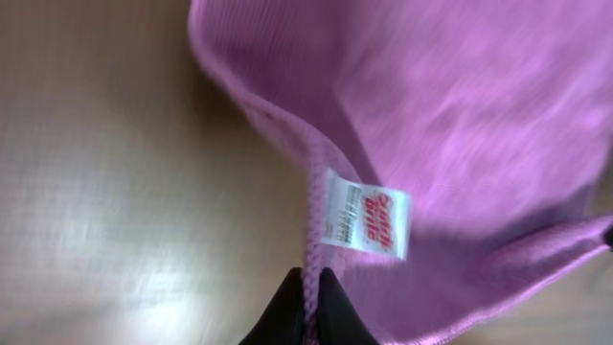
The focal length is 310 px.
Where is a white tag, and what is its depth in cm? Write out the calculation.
Pixel: (367, 209)
Opposite edges: (359, 249), (372, 186)
Apparent span = √((372 − 359)² + (249 − 186)²) = 64 px
Real span ≈ 3.5 cm
Distance = focal length × real span / apparent span = 310 × 3.5 / 64 = 17.0 cm
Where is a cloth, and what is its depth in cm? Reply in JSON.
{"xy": [437, 96], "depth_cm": 17.2}
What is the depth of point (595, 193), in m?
0.25
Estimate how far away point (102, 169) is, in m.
0.13
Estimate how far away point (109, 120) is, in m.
0.12
